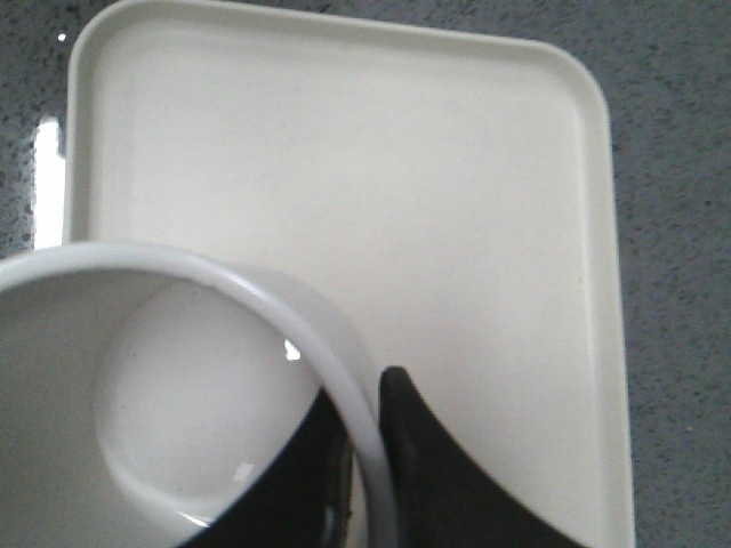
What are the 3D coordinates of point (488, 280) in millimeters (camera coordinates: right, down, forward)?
(55, 8, 245)

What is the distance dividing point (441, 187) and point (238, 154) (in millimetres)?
87

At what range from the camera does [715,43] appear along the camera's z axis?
292 millimetres

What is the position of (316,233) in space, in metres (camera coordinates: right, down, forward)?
(-0.018, -0.011, 0.230)

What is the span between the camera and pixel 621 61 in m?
0.277

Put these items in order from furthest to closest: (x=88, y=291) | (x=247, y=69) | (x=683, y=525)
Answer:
(x=683, y=525)
(x=247, y=69)
(x=88, y=291)

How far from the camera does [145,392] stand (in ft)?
0.526

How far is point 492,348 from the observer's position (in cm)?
24.3

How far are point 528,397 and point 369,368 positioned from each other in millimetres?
72

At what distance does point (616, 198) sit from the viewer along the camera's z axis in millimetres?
268

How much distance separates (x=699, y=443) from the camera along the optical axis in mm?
265

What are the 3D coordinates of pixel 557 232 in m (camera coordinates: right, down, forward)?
(0.089, -0.013, 0.255)

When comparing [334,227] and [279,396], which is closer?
[279,396]

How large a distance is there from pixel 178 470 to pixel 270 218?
0.102m

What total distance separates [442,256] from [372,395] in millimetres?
139

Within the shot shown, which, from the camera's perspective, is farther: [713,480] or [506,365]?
[713,480]

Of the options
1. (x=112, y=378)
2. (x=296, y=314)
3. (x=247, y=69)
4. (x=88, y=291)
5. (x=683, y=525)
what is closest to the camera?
(x=296, y=314)

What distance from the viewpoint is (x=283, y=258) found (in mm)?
226

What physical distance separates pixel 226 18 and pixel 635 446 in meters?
0.255

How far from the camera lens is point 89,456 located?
0.150 m

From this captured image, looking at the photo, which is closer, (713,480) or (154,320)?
(154,320)

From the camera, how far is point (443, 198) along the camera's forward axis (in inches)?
9.63

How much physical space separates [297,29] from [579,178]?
0.465 ft
